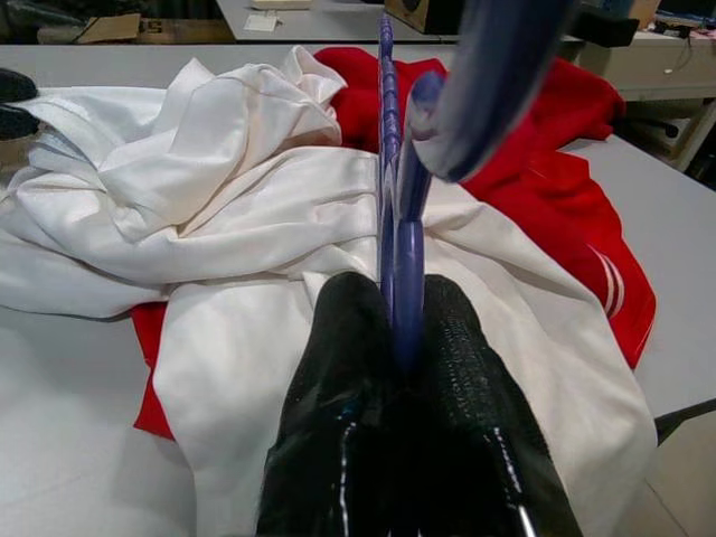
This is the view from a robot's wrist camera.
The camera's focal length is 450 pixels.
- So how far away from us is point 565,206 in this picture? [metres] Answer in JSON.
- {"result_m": 0.344}
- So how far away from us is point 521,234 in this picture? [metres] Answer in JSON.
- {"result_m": 0.217}
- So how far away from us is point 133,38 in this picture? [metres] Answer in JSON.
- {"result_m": 1.173}
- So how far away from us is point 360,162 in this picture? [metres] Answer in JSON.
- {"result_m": 0.226}
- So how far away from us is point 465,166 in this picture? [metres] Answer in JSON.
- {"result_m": 0.058}
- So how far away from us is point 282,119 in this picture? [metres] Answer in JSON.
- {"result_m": 0.242}
